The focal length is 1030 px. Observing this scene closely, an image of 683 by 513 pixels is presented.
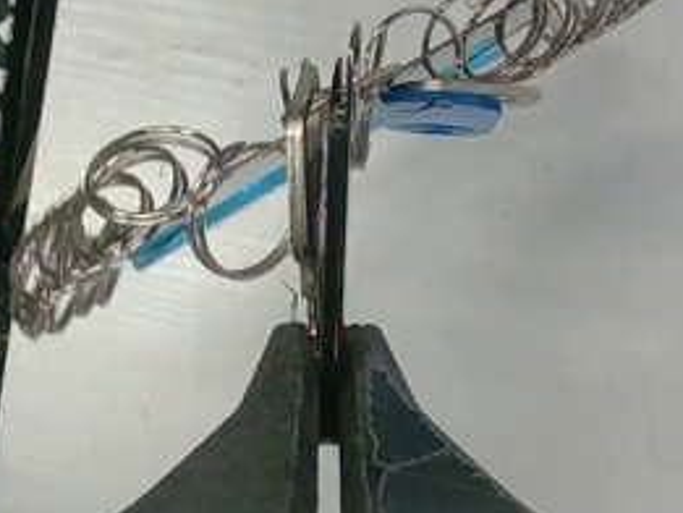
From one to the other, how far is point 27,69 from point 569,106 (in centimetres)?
18.2

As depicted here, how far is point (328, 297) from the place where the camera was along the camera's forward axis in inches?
5.23

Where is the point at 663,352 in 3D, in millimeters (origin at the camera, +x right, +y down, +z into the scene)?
(110, 32, 348)

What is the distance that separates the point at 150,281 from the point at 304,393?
0.250 meters

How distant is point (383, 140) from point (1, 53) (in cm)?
13.2

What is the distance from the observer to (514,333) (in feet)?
1.148

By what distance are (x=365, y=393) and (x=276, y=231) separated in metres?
0.239

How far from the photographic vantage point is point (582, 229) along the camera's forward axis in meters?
0.343

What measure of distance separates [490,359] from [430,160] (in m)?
0.071

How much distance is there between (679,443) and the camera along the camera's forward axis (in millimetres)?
353

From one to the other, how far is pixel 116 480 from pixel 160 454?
0.75 inches

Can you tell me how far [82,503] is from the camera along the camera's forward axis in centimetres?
36.8

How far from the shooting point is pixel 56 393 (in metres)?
0.362

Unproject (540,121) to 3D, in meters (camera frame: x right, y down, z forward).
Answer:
(0.066, -0.045, 0.338)

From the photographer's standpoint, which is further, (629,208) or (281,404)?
(629,208)

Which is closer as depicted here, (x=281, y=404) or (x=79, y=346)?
(x=281, y=404)

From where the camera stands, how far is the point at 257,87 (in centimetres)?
34.2

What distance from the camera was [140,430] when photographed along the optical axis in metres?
0.362

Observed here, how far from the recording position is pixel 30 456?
0.365 meters

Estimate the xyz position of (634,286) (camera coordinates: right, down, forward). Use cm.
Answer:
(9.9, 1.0, 34.5)

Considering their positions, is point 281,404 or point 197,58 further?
point 197,58
